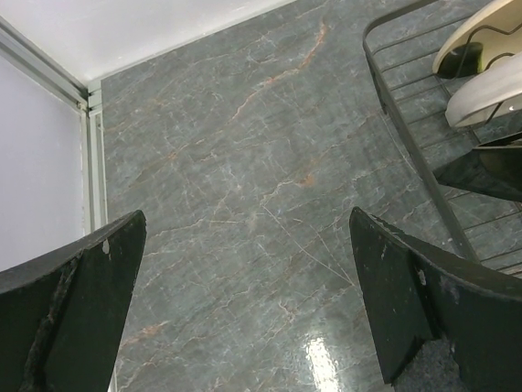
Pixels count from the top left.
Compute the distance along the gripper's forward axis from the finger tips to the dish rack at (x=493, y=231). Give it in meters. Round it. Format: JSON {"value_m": 0.09}
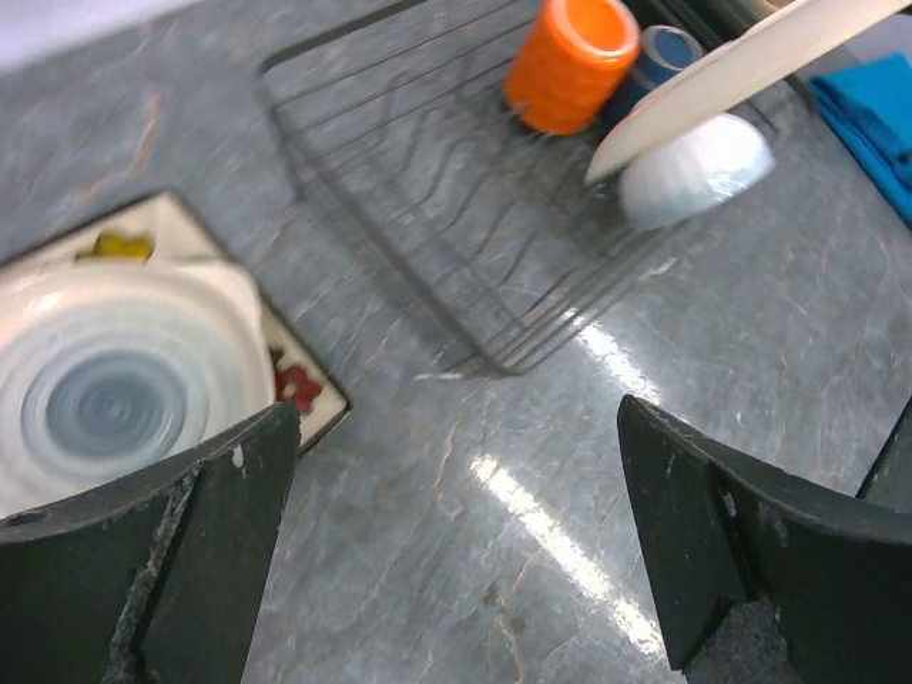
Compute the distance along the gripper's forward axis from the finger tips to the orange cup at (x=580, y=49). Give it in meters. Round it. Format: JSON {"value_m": 0.36}
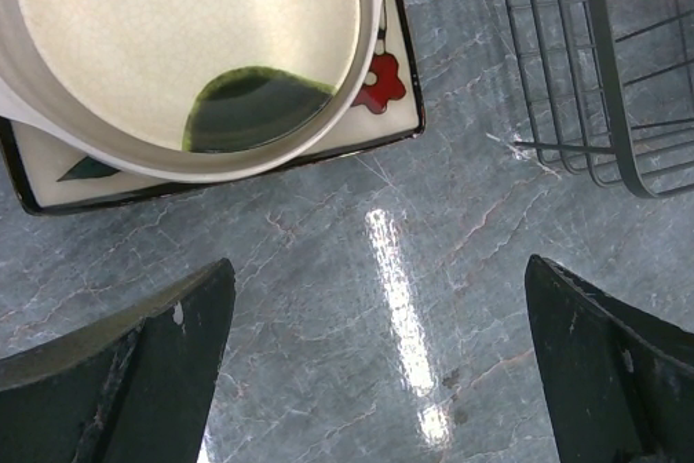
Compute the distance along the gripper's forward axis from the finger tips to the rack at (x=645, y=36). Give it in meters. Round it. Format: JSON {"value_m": 0.28}
